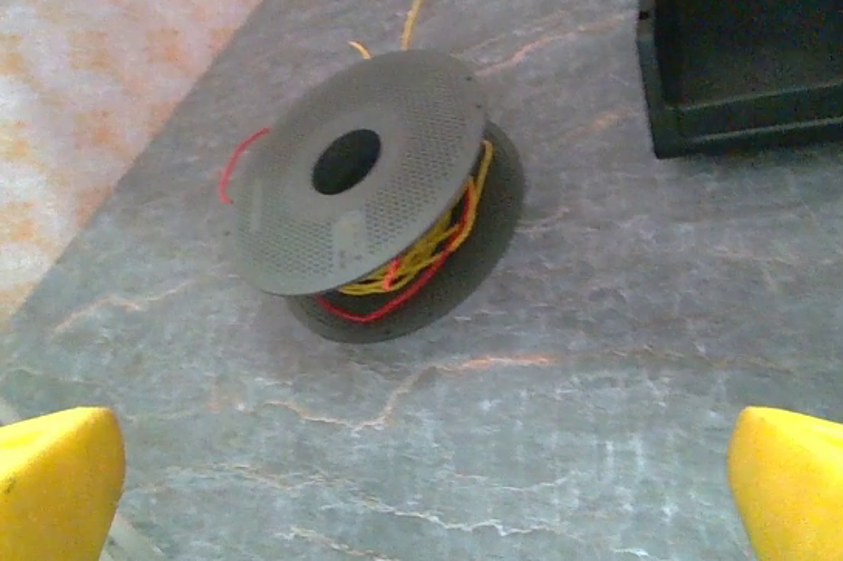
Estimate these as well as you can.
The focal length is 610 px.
> What side-to-side motion aligns the claw with the black box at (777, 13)?
right by 22.4 cm
> What is the current distance between the fingertips and the round dark grey perforated spool at (310, 241)?
about 28.0 cm
> What forward advance puts the fingertips level with the black box?
about 32.9 cm
> Looking at the wrist camera feed, what's the up/down separation between the black box and the gripper's pointing line?
up by 1.8 cm
